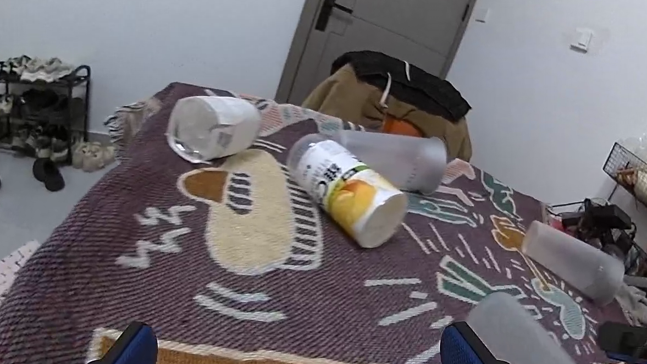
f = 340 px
To set a block down between the frosted tumbler seen at [569, 251] and the small bottle seen at [353, 193] in the image, which side of the small bottle seen at [353, 193] should it go on, left or right?
=> Right.
Suppose someone rolled the small bottle seen at [353, 193] directly at the frosted tumbler seen at [569, 251]. Would it head toward the right or left of the photo?
=> Right.
